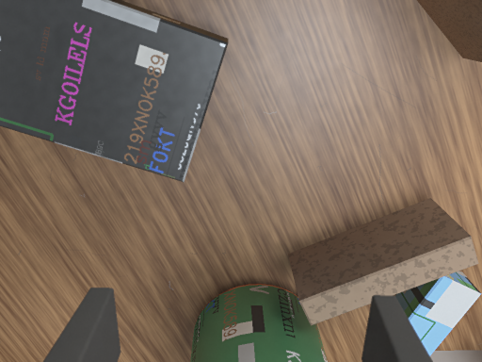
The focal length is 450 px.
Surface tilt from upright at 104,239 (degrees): 90 deg
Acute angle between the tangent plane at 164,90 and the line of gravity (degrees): 90 deg
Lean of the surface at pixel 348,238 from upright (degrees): 0 deg
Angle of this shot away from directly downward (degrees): 21 deg
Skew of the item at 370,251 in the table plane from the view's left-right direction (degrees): 24 deg
